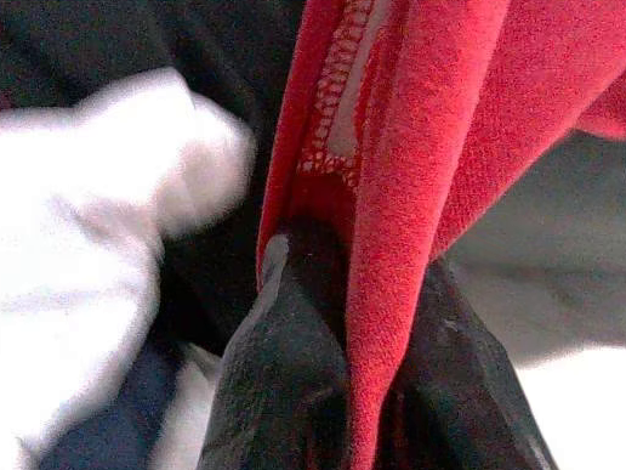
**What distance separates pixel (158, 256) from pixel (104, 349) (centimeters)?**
About 3.7 centimeters

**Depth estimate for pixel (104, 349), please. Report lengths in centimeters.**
About 15.6 centimeters

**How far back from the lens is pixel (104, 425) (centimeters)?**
About 16.1 centimeters

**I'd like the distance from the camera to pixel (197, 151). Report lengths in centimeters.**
About 15.7 centimeters

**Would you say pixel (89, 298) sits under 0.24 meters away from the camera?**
Yes

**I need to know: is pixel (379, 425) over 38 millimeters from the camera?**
Yes

